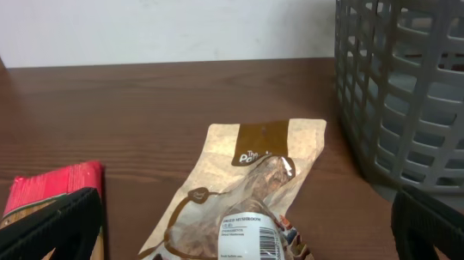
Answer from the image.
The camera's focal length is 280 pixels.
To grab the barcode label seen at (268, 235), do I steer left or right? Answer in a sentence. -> In this image, the barcode label seen at (268, 235) sits on the gripper's right.
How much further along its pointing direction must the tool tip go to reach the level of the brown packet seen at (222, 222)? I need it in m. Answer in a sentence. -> The fingertips would come level with the brown packet seen at (222, 222) after a forward move of 0.089 m.
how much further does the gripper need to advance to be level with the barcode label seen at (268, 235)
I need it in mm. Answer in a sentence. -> Along the gripper's pointing direction, the barcode label seen at (268, 235) lies ahead of the fingertips by 74 mm.
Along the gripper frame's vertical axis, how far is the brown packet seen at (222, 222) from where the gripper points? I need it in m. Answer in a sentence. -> The TCP, moving up or down in the end effector's frame to center on the brown packet seen at (222, 222), needs to go 0.111 m down.
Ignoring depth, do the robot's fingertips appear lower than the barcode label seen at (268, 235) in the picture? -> No.
